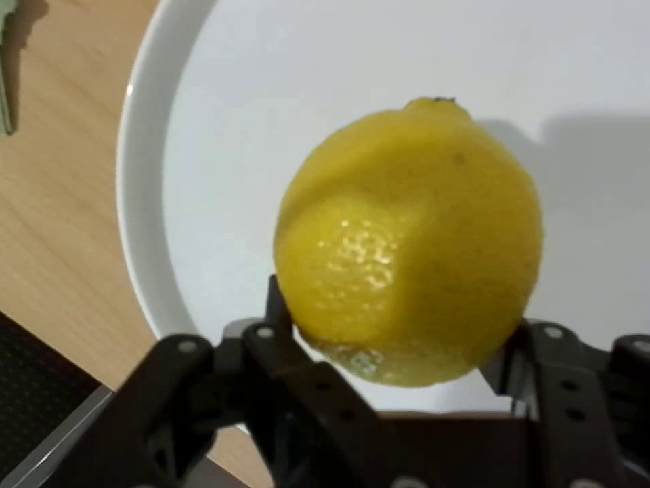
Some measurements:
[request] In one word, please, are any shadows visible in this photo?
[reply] Yes
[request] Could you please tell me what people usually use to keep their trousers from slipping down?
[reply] A belt or braces
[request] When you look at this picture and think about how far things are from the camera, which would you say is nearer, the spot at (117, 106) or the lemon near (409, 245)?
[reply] the lemon near (409, 245)
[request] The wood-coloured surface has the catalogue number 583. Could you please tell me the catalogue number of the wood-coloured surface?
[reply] The catalogue number of the wood-coloured surface is 583.
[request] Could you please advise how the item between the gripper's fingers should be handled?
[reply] Hold the lemon firmly enough that it doesn't slip, but gently enough to avoid bruising or squashing it.
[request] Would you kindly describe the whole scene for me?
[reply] A yellow lemon sits between the black fingers of a gripper, above a plain white dish with a raised rim. The dish rests on a light wood-coloured surface, with a bit of something green at the upper left edge and a dark area at the lower left.
